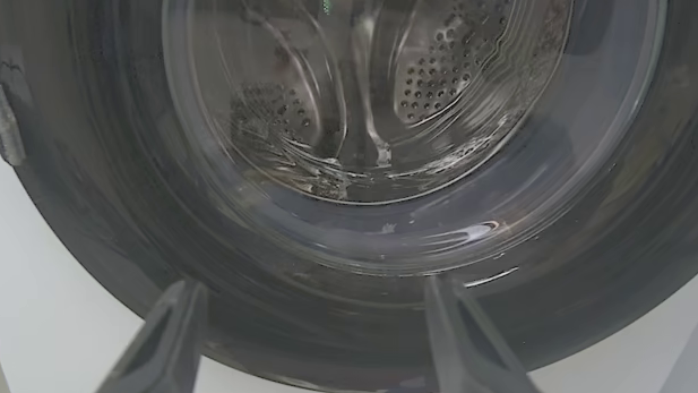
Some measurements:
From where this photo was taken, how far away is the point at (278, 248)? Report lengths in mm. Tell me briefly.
Somewhere near 400 millimetres.

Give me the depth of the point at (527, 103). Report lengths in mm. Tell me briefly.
423 millimetres.

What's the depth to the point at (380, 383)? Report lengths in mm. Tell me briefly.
Maybe 417 millimetres.

